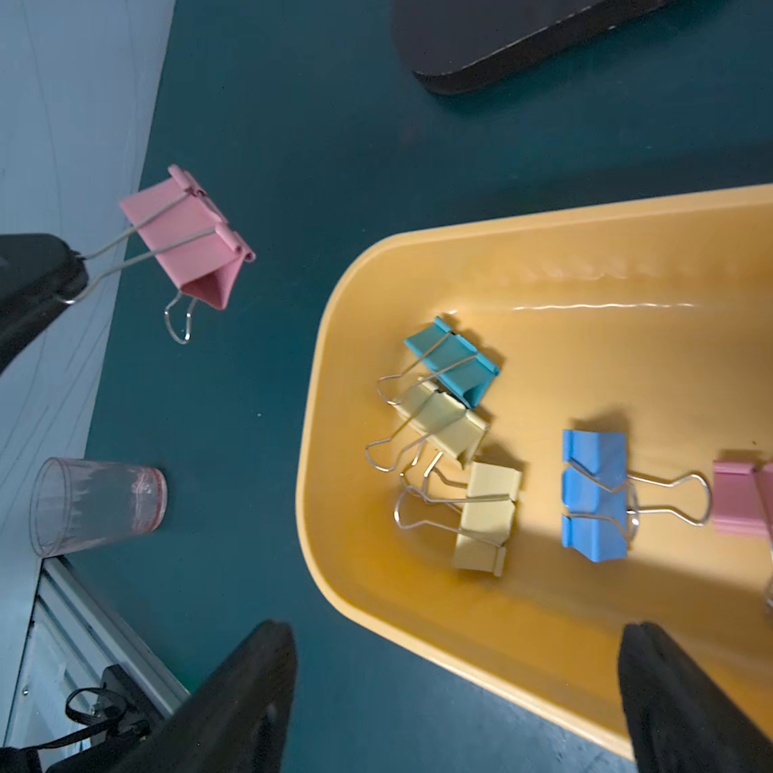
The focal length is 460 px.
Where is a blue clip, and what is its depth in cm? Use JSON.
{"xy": [453, 359], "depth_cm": 25.1}
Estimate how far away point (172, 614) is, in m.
0.392
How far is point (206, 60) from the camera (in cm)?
48.9
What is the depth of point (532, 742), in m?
0.220
